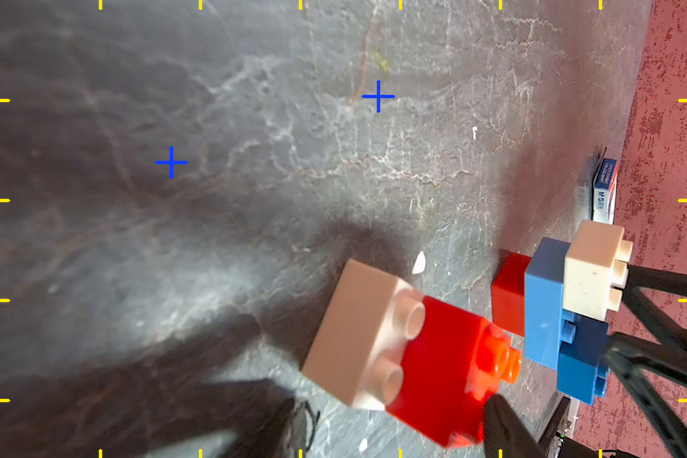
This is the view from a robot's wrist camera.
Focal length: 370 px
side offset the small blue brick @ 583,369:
10 centimeters to the right
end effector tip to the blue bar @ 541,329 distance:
14 centimeters
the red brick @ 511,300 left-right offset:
7 centimeters to the right
